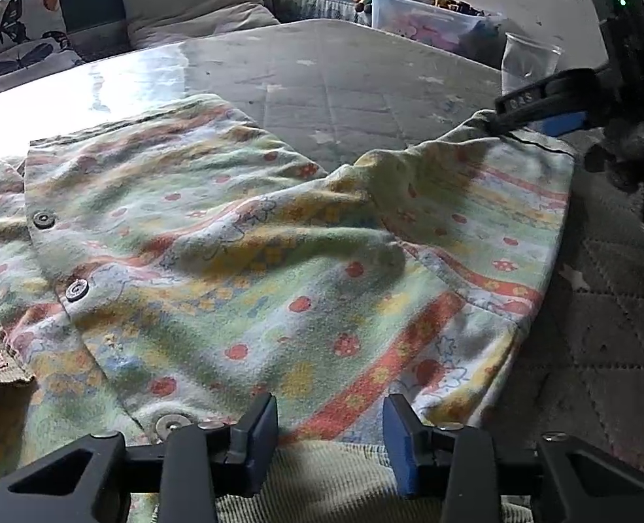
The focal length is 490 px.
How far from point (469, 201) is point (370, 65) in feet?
0.98

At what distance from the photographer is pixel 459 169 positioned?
13.12 inches

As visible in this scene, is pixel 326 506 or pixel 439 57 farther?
pixel 439 57

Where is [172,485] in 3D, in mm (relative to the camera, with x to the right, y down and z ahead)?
(-26, 38, 75)

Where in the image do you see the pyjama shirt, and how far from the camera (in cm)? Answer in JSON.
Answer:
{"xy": [210, 248], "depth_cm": 23.3}

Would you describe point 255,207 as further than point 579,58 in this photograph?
No

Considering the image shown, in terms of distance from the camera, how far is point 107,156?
0.31 m

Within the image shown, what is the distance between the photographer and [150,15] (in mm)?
1587

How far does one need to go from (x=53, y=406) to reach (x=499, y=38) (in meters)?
1.76

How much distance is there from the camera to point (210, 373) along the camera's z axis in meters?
0.17

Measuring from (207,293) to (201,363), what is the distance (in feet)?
0.15

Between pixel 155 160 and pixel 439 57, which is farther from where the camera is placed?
pixel 439 57

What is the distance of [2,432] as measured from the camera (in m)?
0.14

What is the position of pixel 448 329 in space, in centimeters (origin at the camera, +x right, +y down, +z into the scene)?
(5.5, 2.9, 20.4)

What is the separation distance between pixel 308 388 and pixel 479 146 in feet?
0.89

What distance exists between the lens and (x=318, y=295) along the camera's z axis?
0.21 m

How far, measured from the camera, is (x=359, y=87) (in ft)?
1.52

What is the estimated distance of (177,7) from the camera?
162.3 centimetres
